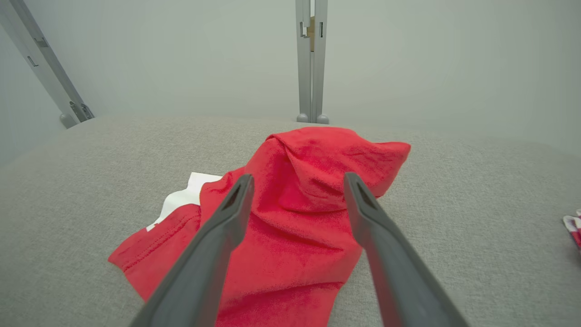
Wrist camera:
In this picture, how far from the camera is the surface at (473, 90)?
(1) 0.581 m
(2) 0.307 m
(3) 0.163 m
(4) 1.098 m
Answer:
1
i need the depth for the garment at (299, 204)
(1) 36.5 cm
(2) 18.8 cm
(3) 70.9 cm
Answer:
2
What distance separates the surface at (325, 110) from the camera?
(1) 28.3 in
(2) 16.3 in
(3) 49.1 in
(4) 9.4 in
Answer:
1
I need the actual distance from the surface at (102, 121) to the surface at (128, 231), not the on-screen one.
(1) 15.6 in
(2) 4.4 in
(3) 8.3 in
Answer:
1
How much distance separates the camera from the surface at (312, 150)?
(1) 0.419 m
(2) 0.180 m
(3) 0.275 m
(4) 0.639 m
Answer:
2
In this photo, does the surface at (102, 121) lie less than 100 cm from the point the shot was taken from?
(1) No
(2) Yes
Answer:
2
